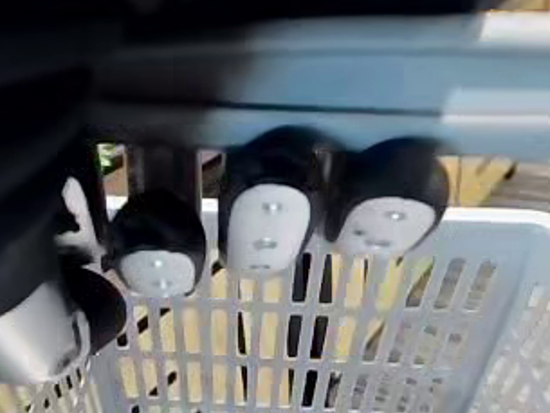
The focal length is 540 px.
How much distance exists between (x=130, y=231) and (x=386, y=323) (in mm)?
241

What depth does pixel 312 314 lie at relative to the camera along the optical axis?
0.992 ft

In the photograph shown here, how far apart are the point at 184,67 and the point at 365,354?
295mm

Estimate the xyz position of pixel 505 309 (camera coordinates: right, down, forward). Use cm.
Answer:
(11.3, 5.3, 29.8)

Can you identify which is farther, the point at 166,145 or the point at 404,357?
the point at 404,357

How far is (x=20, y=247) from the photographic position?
0.210ft

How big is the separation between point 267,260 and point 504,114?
0.037 m

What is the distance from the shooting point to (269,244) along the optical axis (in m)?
0.087

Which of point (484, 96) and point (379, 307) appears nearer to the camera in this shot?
point (484, 96)

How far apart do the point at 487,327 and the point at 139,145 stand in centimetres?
26.3

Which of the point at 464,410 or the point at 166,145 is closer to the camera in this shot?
the point at 166,145

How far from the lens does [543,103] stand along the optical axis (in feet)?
0.259

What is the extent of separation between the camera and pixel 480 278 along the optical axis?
30.0 centimetres

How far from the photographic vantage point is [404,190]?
0.272 feet

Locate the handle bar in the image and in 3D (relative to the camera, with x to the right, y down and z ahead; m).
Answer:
[354,71], at (0.009, -0.016, 0.075)

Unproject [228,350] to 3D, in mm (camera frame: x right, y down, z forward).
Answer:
(-27, 86, 319)

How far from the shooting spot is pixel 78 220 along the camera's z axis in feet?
0.279

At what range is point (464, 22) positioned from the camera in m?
0.073
